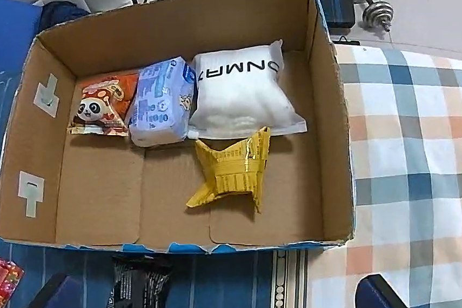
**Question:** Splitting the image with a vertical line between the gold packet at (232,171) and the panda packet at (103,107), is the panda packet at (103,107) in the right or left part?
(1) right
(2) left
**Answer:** 2

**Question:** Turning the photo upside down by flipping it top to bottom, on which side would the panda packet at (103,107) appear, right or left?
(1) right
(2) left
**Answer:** 2

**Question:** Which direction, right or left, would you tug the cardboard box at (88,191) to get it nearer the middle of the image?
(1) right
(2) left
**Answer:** 1

